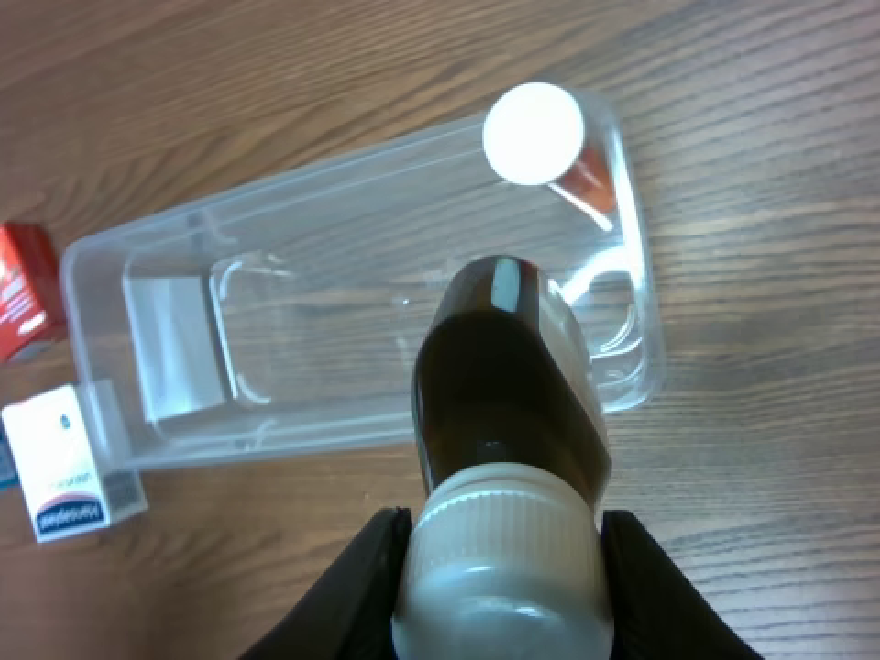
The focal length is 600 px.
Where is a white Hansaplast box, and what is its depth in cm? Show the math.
Location: (85, 494)
Opposite edges: (54, 390), (94, 529)
Size in the image = sqrt((94 - 54)**2 + (529 - 390)**2) = 145 px
Actual size ~ 10.8 cm
Distance = focal length * actual size / size in the image = 600 * 10.8 / 145 = 44.7 cm
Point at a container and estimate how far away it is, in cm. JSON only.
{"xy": [255, 299], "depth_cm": 41.5}
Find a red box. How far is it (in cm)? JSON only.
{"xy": [6, 272], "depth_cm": 45.0}
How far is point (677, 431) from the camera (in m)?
0.332
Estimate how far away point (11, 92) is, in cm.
47.3
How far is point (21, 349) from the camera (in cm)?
46.1
